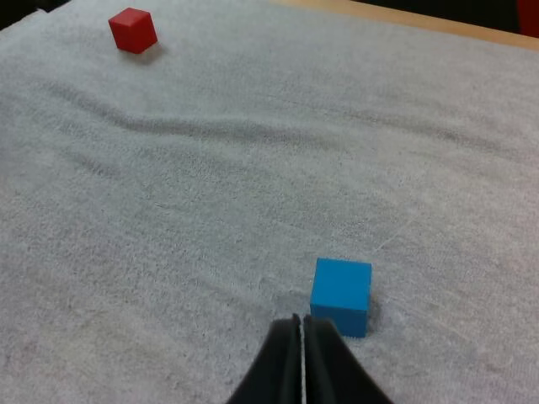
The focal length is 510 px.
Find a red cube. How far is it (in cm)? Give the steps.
Location: (134, 29)
Edges: (114, 37), (153, 24)
Size in pixels = sqrt((153 - 114)^2 + (37 - 24)^2) = 41 px
True size ≈ 5.2 cm
Depth = focal length * true size / size in pixels = 510 * 5.2 / 41 = 64.7 cm
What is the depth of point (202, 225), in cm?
44.9
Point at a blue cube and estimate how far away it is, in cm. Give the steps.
Location: (340, 294)
Edges: (310, 294), (370, 301)
Size in pixels = sqrt((370 - 310)^2 + (301 - 294)^2) = 60 px
True size ≈ 4.1 cm
Depth = focal length * true size / size in pixels = 510 * 4.1 / 60 = 34.9 cm
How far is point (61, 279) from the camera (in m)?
0.422
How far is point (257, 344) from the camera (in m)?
0.369
